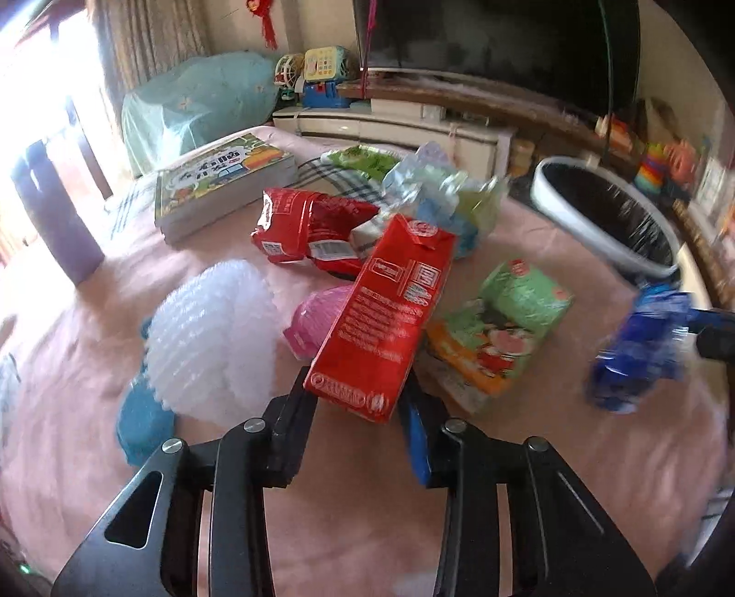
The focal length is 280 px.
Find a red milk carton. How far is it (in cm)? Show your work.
Location: (361, 365)
Edge pixels: (348, 299), (421, 331)
Apparent size = sqrt((421 - 348)**2 + (331 - 299)**2) = 80 px
Physical size ~ 3.0 cm
Distance from the camera = focal length * physical size / apparent size = 280 * 3.0 / 80 = 10.5 cm
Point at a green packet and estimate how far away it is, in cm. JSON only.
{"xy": [373, 162], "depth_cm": 24.1}
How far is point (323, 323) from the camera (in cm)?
14.9
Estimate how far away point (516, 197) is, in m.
0.243
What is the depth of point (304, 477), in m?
0.112
